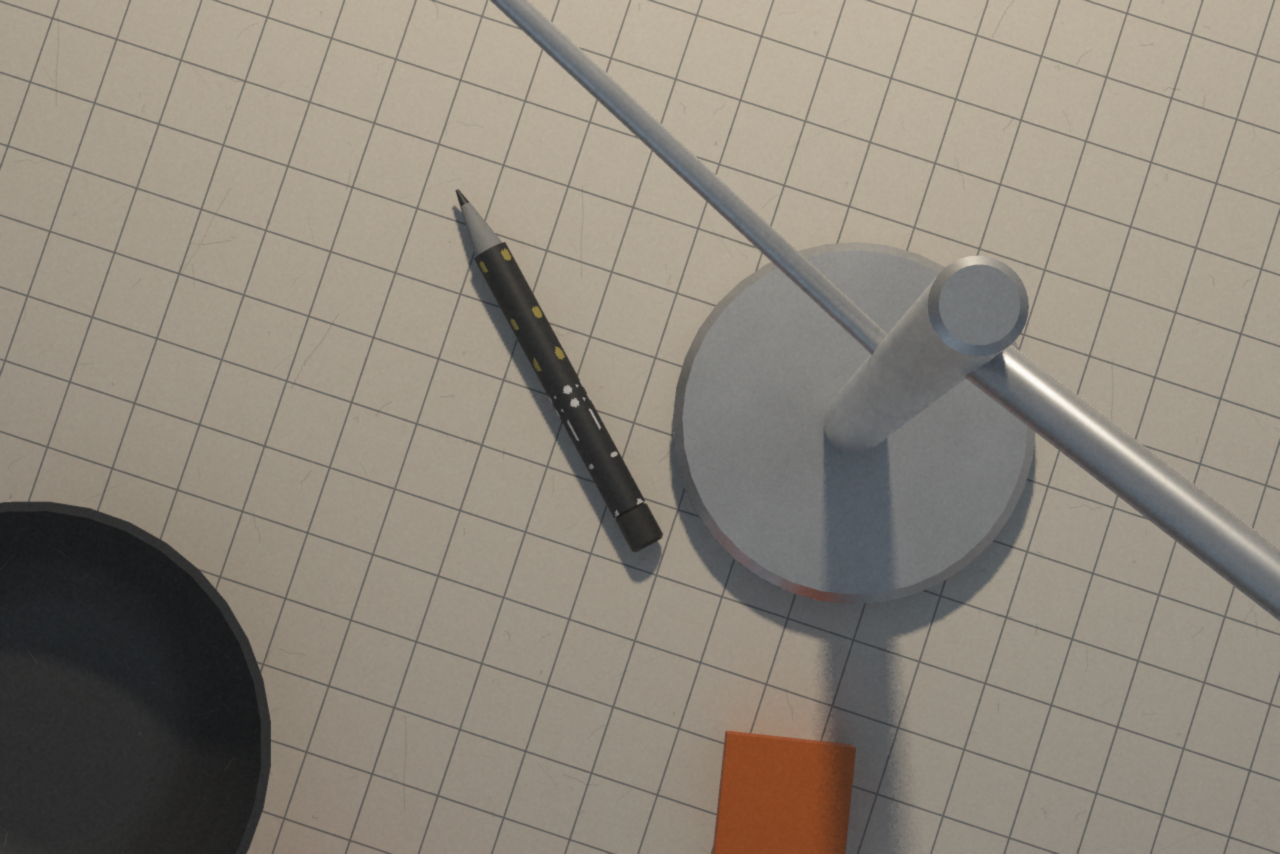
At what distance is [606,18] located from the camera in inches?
33.72

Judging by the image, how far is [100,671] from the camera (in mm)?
838

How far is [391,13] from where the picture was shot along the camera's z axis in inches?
33.73

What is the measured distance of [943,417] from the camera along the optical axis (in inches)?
32.79

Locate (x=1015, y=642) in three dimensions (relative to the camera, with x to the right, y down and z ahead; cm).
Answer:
(11.9, 6.9, 84.2)

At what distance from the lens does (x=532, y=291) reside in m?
0.850

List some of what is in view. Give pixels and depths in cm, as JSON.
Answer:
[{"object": "marker", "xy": [561, 382], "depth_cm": 83.6}]

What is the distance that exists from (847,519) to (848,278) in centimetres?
7.6

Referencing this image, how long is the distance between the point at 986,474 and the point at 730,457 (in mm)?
81

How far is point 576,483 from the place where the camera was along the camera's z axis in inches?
33.30

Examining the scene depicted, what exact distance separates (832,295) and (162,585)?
26.8 centimetres

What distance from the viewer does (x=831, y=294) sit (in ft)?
2.145

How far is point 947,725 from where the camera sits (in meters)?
0.840

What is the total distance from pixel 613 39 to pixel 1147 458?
14.00 inches

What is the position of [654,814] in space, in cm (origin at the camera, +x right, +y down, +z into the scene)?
(0.5, 12.3, 83.8)
